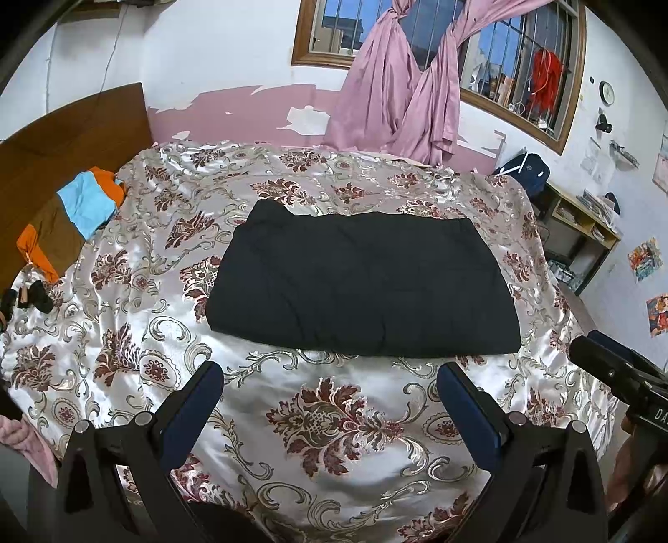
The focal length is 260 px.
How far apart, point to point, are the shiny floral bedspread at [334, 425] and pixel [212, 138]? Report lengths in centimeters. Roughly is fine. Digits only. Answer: 149
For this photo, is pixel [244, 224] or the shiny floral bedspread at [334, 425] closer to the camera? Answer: shiny floral bedspread at [334, 425]
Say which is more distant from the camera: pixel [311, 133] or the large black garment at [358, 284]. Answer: pixel [311, 133]
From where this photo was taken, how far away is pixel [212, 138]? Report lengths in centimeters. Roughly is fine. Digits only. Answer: 116
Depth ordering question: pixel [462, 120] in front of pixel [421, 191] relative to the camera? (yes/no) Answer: No
